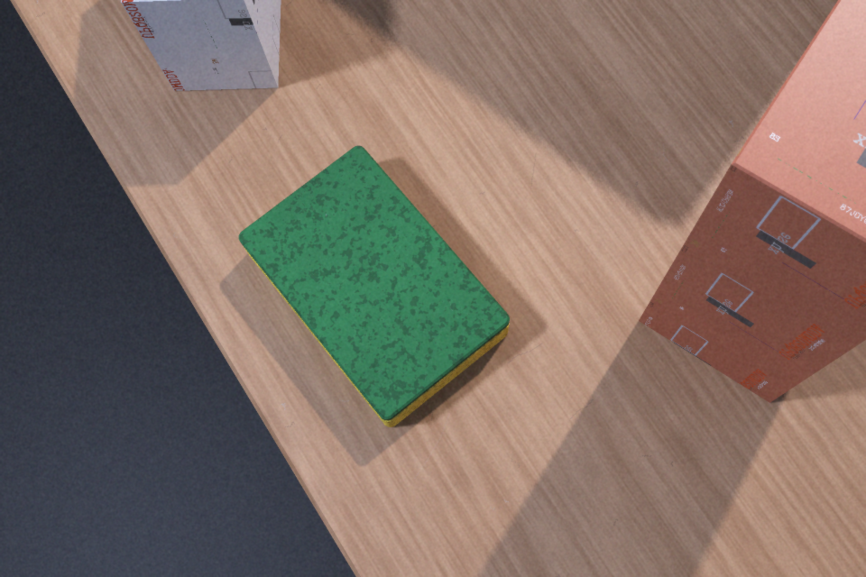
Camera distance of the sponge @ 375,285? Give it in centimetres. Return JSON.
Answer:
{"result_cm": 48.4}
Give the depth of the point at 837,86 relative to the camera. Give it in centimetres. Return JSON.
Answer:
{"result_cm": 32.4}
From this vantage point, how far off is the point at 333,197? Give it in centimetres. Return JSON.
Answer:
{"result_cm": 49.7}
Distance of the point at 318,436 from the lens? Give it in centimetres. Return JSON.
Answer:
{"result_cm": 49.2}
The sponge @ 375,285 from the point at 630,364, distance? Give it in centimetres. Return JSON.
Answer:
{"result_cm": 12.5}
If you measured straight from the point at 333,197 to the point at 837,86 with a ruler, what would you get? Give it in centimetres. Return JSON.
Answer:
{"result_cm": 24.4}
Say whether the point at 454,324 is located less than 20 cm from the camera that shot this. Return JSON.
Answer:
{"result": false}
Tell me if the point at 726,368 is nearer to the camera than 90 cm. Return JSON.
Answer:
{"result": true}
